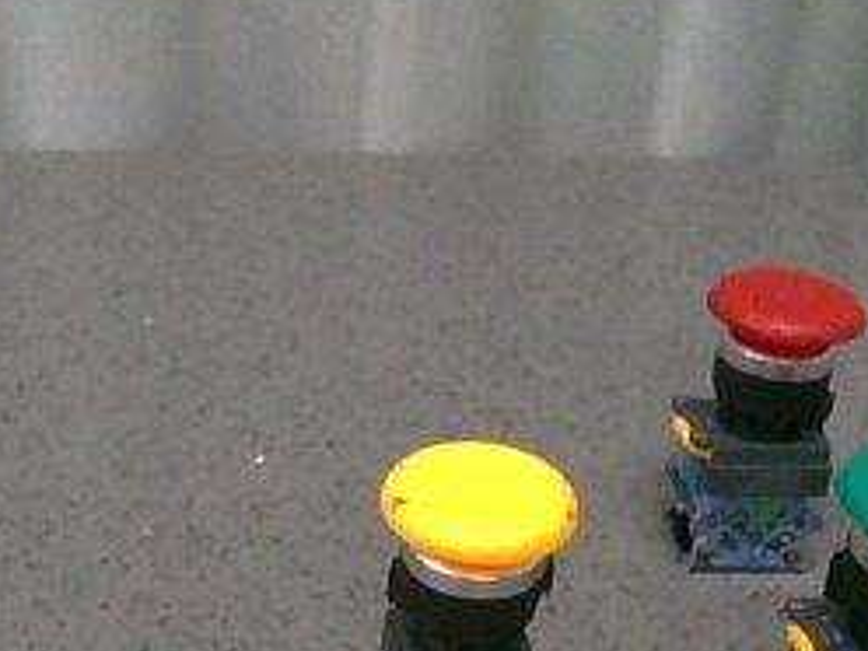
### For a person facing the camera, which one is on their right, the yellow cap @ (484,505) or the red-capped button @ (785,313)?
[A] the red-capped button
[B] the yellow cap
[B]

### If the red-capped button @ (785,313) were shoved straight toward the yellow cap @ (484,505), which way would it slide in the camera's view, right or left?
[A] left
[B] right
[A]

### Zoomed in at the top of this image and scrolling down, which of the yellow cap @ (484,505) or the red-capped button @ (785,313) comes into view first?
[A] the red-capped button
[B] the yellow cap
[A]

